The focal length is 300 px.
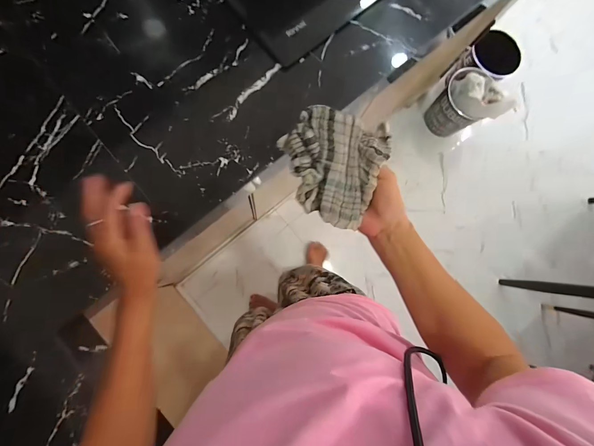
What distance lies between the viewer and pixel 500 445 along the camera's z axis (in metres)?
0.16

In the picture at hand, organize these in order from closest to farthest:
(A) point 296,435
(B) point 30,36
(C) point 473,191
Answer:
(A) point 296,435 < (B) point 30,36 < (C) point 473,191

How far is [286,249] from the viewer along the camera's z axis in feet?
4.29

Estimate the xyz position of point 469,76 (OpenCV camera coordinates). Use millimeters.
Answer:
(687, -579, 1196)

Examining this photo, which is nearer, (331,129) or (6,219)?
(331,129)

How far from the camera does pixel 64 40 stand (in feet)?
1.60

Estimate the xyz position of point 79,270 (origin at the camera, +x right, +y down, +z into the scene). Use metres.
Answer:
(-0.372, 0.081, 0.515)

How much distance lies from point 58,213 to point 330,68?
1.633 ft

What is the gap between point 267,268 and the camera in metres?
1.29

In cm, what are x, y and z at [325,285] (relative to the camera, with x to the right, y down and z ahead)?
(6.0, 13.1, 63.7)

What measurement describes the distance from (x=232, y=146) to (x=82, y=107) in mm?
242

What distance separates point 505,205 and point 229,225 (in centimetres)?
126.4

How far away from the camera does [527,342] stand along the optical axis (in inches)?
51.46

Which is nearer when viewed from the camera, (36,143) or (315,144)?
(315,144)

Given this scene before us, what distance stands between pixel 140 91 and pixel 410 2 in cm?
51.6

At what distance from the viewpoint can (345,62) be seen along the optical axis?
53.5 cm

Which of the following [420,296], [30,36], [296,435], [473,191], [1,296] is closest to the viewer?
[296,435]

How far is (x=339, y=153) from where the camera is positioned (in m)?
0.39

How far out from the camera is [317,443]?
0.611 ft

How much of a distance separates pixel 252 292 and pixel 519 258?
4.081 ft

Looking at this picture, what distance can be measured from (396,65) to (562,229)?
1.45 m

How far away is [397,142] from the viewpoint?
4.660ft

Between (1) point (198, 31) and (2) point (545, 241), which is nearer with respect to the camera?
(1) point (198, 31)
